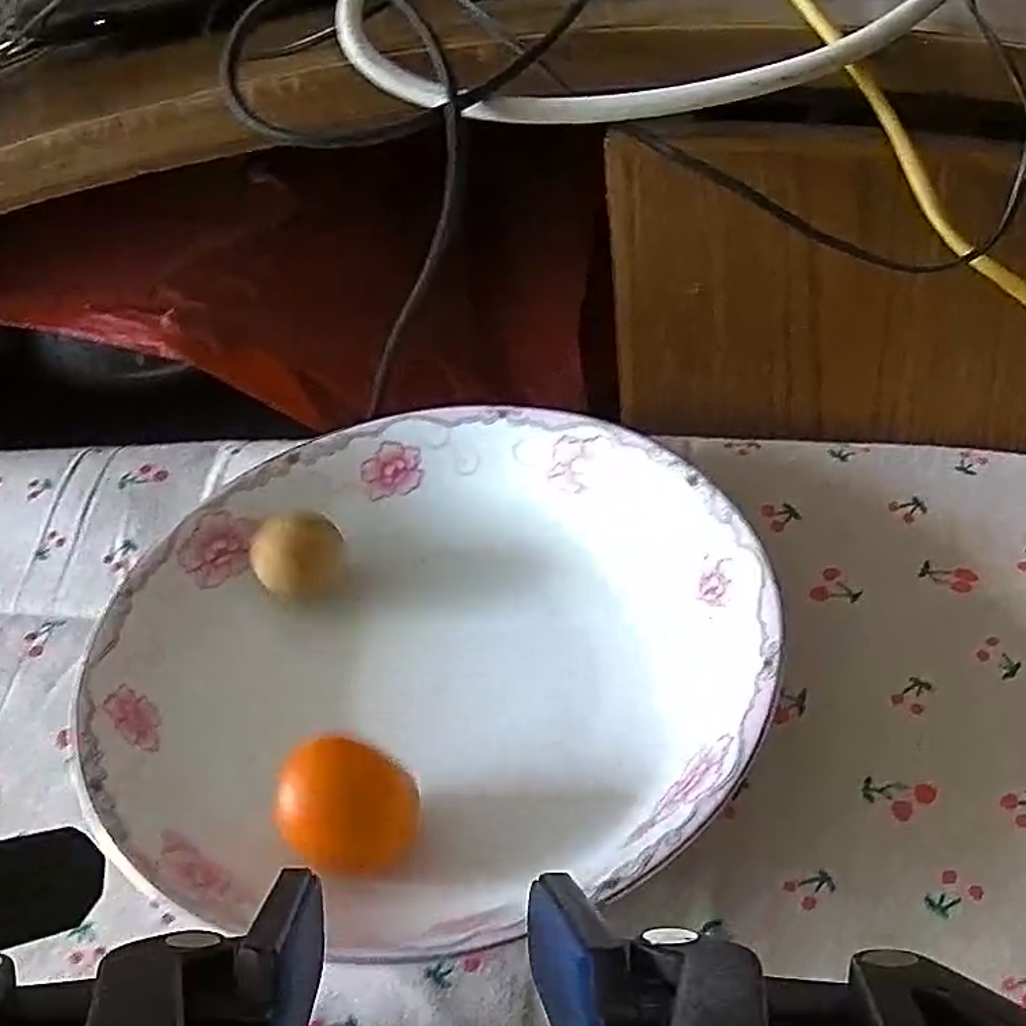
Suppose a fan blew on the floral bowl at (694, 565) from the side that faces away from the centre of the picture. Which way would it get pushed, right or left?
Answer:
Left
If the camera pans right, will the brown fruit at (296, 554) drift toward the middle of the frame?
Answer:
No
Rotate the picture 90 degrees clockwise: which edge, top or bottom, is the floral bowl at (694, 565) now closer to?
Answer:
Bottom
